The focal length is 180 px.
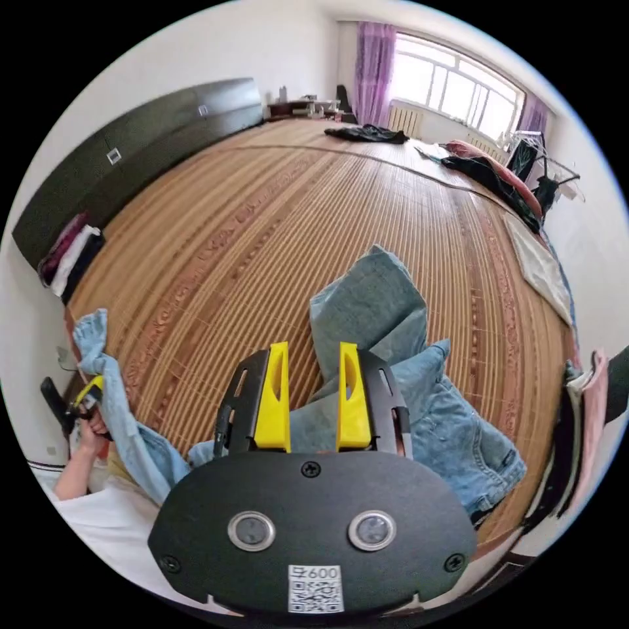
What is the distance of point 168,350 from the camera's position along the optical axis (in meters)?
0.283

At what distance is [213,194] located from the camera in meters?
0.508

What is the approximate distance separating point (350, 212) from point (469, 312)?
0.380 m

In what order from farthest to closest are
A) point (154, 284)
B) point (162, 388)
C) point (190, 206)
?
point (190, 206)
point (154, 284)
point (162, 388)

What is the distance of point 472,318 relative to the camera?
1.021 feet

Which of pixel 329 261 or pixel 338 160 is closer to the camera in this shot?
pixel 329 261

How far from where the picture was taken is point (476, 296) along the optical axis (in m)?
0.333

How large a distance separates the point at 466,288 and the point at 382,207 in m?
0.318

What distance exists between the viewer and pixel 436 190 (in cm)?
53.7

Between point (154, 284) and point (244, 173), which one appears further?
point (244, 173)

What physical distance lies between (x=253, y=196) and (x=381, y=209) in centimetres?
38.7

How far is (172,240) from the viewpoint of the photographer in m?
0.409

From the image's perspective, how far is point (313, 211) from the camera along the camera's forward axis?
1.431 feet

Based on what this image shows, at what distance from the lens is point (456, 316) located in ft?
1.023

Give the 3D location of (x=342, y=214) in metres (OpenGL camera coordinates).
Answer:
(0.068, 0.283, -0.432)

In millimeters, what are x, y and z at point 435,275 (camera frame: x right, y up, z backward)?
(265, 107, -354)

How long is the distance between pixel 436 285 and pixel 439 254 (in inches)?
4.33

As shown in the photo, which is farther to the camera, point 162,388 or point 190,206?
point 190,206

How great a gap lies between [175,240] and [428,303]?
2.154 ft

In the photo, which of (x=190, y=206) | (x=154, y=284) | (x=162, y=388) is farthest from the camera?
(x=190, y=206)

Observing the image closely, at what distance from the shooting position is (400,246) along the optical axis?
38.8 cm

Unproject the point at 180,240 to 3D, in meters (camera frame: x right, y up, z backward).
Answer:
(-0.379, 0.233, -0.405)

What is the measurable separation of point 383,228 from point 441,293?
21.4 centimetres
